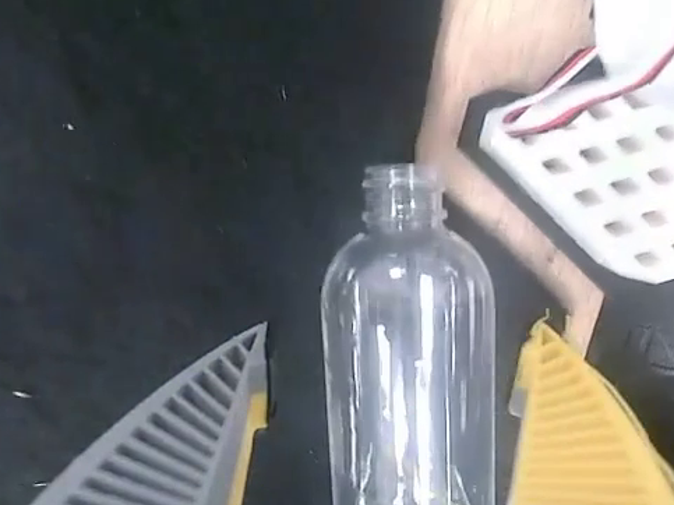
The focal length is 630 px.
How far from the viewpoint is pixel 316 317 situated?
0.612ft

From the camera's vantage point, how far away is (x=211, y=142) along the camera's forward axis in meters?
0.182

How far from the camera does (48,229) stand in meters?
0.188

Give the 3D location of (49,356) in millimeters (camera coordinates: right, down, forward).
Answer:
(-87, 31, 193)

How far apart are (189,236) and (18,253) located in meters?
0.051

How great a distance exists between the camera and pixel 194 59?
179 millimetres

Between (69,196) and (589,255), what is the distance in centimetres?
15.0

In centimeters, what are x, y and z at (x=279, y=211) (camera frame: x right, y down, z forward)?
(-1.7, -1.2, 18.3)

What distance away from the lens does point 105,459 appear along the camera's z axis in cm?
9.3

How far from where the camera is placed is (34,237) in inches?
7.42

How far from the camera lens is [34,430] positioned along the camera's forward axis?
19.7cm

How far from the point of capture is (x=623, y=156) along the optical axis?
166 mm

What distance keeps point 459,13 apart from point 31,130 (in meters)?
0.125

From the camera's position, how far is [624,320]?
0.599 ft

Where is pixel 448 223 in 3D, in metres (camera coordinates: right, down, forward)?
(0.032, -0.008, 0.180)

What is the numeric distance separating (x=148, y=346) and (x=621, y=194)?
0.141 m

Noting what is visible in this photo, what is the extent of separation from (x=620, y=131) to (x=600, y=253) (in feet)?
0.106
